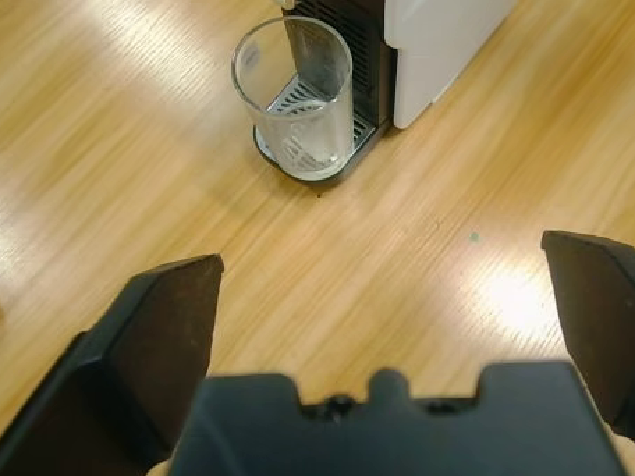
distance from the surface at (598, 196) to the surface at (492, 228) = 0.097 metres
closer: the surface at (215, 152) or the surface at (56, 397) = the surface at (56, 397)
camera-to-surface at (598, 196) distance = 0.326 metres
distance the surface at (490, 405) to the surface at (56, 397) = 0.069 metres
